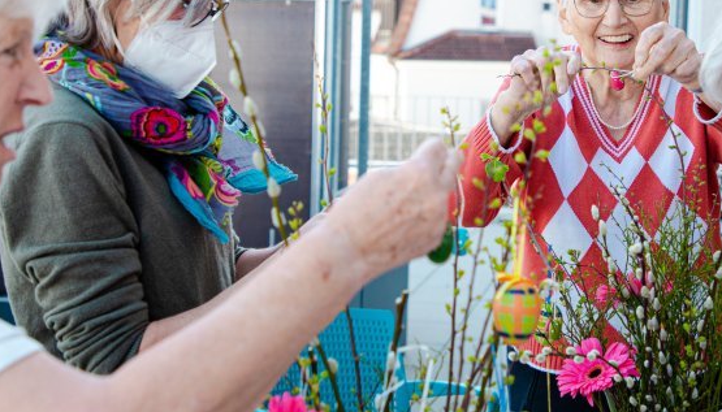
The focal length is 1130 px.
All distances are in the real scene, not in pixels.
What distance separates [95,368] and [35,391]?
24.2 inches

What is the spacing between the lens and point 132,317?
5.14ft

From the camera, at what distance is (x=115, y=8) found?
5.50 ft

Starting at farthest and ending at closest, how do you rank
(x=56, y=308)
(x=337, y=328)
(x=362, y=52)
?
1. (x=362, y=52)
2. (x=337, y=328)
3. (x=56, y=308)

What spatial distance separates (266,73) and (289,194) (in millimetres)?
742

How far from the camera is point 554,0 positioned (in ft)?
7.58

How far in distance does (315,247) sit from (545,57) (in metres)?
0.50

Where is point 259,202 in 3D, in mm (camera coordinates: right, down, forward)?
(-589, -24, 6598)

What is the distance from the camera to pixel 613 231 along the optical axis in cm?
211

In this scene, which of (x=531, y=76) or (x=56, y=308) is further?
(x=531, y=76)

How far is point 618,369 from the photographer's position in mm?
1533

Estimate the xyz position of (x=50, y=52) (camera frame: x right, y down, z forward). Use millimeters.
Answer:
(-447, -221, 1635)

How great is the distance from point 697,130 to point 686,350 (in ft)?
2.51

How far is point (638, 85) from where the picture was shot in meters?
2.20

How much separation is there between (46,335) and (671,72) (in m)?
1.11

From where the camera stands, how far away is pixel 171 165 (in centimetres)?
175

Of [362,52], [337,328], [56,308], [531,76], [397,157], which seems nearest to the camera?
[56,308]

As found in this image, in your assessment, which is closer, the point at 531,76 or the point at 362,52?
the point at 531,76

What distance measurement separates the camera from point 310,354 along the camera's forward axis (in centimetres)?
129

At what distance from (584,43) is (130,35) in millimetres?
986

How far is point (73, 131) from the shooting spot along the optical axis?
156cm

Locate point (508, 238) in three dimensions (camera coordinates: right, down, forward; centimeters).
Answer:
(16, 3, 121)

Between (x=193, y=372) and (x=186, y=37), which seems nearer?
(x=193, y=372)
